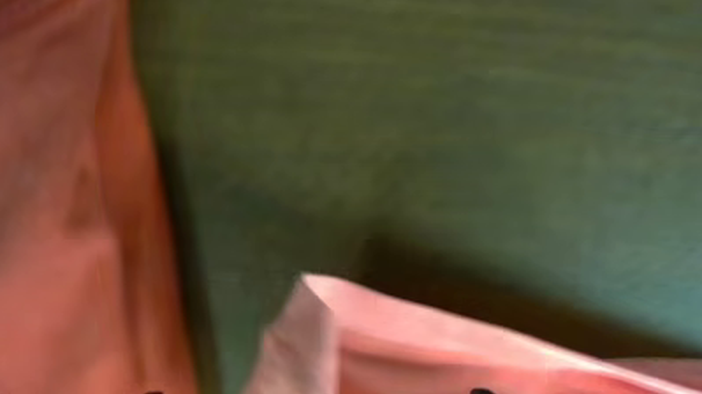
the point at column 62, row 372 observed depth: 0.179m.
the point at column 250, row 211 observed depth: 0.202m.
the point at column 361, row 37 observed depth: 0.196m.
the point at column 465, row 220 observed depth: 0.203m.
